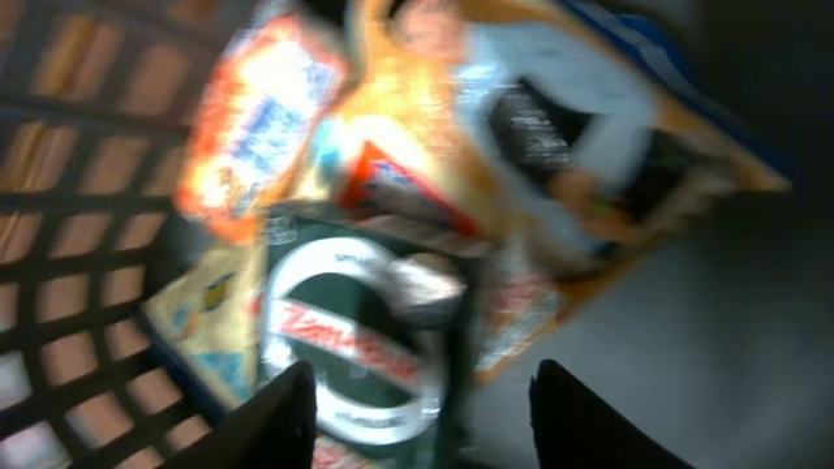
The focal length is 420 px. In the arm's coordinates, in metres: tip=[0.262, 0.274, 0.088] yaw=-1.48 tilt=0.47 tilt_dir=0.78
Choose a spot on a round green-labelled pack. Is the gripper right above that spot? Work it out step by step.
Round green-labelled pack: pixel (359, 344)
Spot straight below the gripper: (430, 366)
Gap right in the image ≈ -0.020 m
Gap up in the image ≈ 0.004 m
Image right, in the arm's axes = (cos(yaw), sin(yaw)) = (cos(-1.48), sin(-1.48)) = (0.091, -0.996)
Image up, in the arm's axes = (-sin(yaw), cos(yaw)) = (0.996, 0.091)
Move = gap right * image right + gap up * image up = -0.020 * (0.091, -0.996) + 0.004 * (0.996, 0.091) = (0.002, 0.020) m
New position = tip + move = (0.262, 0.274) + (0.002, 0.020) = (0.264, 0.294) m
Length of the move = sqrt(0.002^2 + 0.020^2) = 0.02010 m
Lined up (within 0.02 m)? 0.02010 >= 0.02, so no
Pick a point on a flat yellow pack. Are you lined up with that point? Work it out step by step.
Flat yellow pack: pixel (613, 145)
Spot straight below the gripper: (430, 366)
Gap right in the image ≈ 0.040 m
Gap up in the image ≈ 0.055 m
Image right, in the arm's axes = (cos(yaw), sin(yaw)) = (cos(-1.48), sin(-1.48)) = (0.091, -0.996)
Image up, in the arm's axes = (-sin(yaw), cos(yaw)) = (0.996, 0.091)
Move = gap right * image right + gap up * image up = 0.040 * (0.091, -0.996) + 0.055 * (0.996, 0.091) = (0.058, -0.035) m
New position = tip + move = (0.262, 0.274) + (0.058, -0.035) = (0.320, 0.239) m
Length of the move = sqrt(0.058^2 + (-0.035)^2) = 0.068 m
Lined up (within 0.02 m)? 0.068 >= 0.02, so no
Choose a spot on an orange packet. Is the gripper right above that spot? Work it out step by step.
Orange packet: pixel (262, 119)
Spot straight below the gripper: (430, 366)
Gap right in the image ≈ -0.061 m
Gap up in the image ≈ 0.067 m
Image right, in the arm's axes = (cos(yaw), sin(yaw)) = (cos(-1.48), sin(-1.48)) = (0.091, -0.996)
Image up, in the arm's axes = (-sin(yaw), cos(yaw)) = (0.996, 0.091)
Move = gap right * image right + gap up * image up = -0.061 * (0.091, -0.996) + 0.067 * (0.996, 0.091) = (0.061, 0.067) m
New position = tip + move = (0.262, 0.274) + (0.061, 0.067) = (0.323, 0.341) m
Length of the move = sqrt(0.061^2 + 0.067^2) = 0.091 m
Lined up (within 0.02 m)? 0.091 >= 0.02, so no
